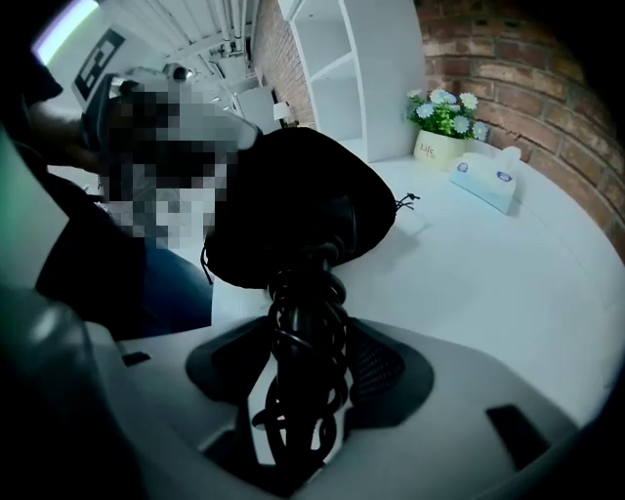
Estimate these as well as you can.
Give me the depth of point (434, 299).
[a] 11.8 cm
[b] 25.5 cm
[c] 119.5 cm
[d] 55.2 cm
a
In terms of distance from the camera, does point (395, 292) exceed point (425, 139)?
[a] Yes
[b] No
b
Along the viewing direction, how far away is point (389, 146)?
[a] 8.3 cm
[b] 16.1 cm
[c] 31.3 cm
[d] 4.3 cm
c
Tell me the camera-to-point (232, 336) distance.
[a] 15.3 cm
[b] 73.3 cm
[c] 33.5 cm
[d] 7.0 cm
d
